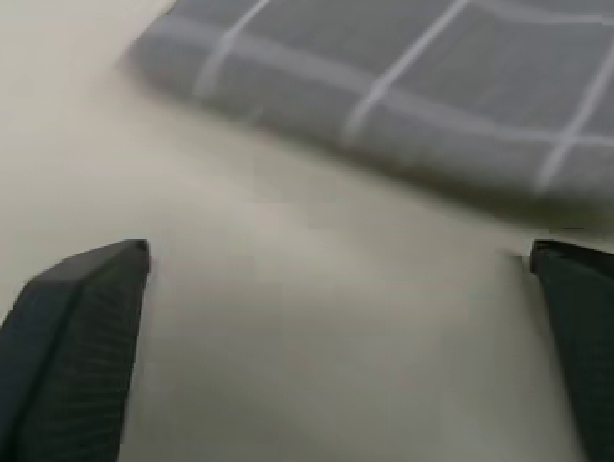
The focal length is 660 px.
Operator: Where along the depth axis is the surface at (559, 369), counting from the camera? Round it.
Robot: Maybe 10 cm.
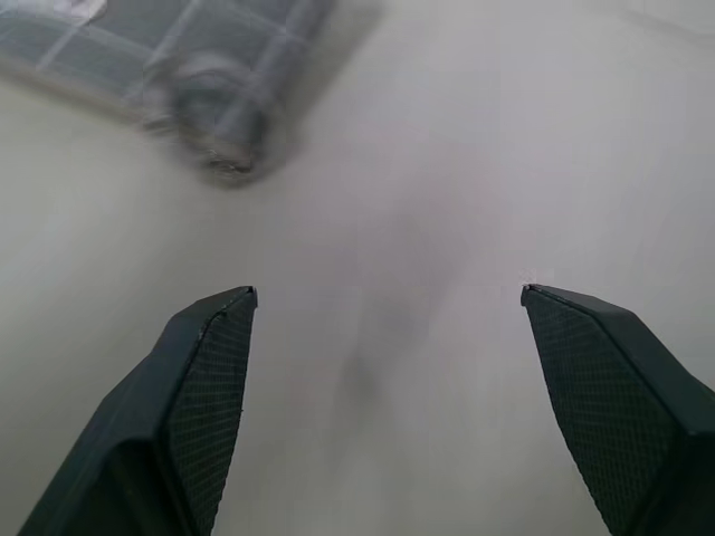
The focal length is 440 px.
Operator: Where along the depth axis is the surface at (209, 300), counting from the camera? Round it.
Robot: Maybe 9 cm.
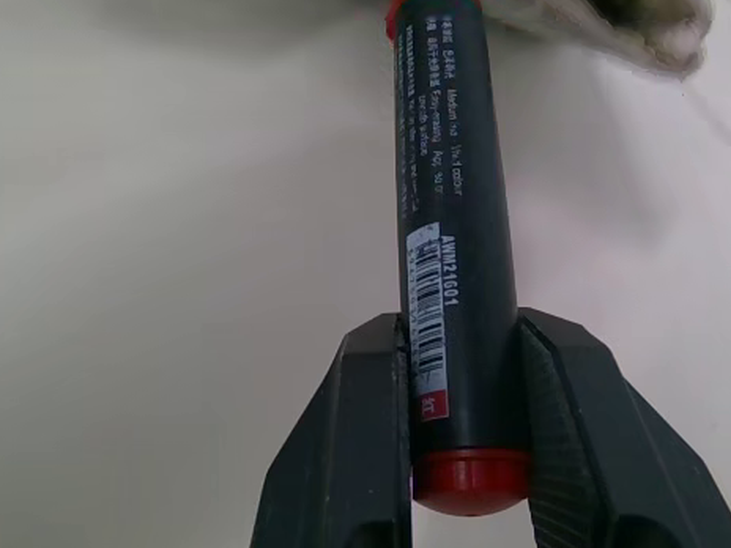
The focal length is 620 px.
Operator: Where along the depth axis is the surface at (418, 211), counting from the camera? Round it.
Robot: Maybe 9 cm.
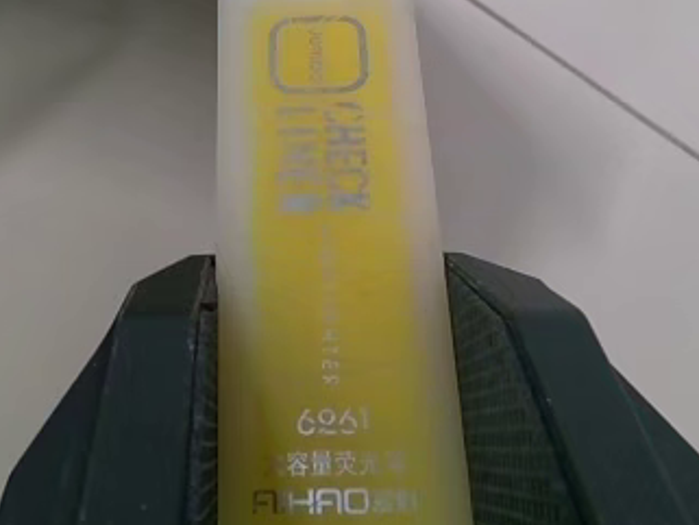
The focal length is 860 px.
Operator: Where along the depth axis is the surface at (251, 493), counting from the camera? Round it.
Robot: Maybe 8 cm.
